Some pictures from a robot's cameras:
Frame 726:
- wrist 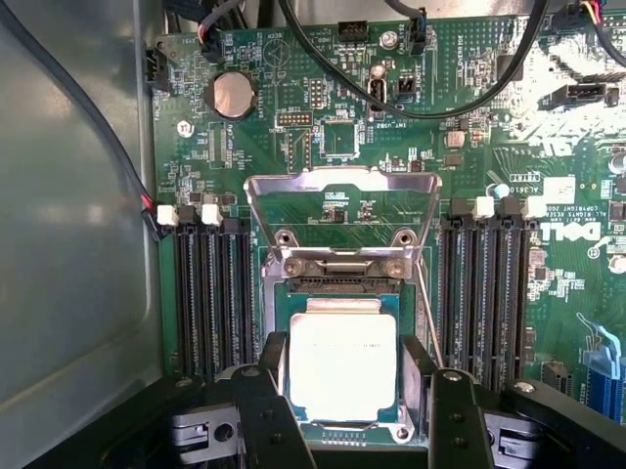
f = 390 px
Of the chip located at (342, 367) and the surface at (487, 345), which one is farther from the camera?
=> The surface at (487, 345).
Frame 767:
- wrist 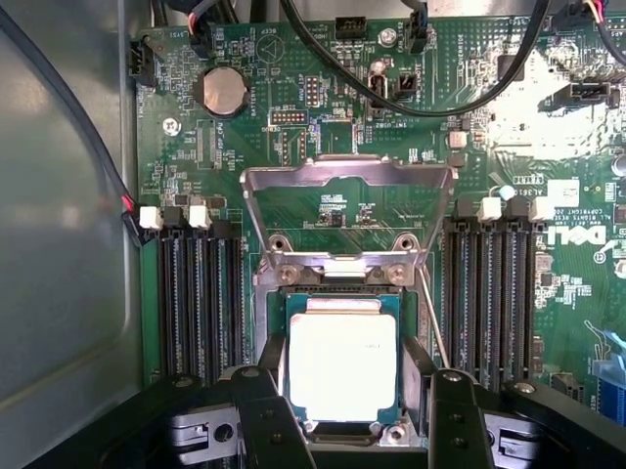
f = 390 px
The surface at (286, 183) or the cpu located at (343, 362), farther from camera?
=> The cpu located at (343, 362).
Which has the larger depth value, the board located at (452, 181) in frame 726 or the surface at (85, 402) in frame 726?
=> The board located at (452, 181) in frame 726.
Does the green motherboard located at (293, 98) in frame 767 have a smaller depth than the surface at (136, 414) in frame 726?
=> No.
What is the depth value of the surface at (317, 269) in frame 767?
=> 16.4 cm.
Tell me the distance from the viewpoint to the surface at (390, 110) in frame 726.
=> 15.4 cm.
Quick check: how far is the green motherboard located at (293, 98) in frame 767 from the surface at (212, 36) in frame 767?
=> 4.5 cm.
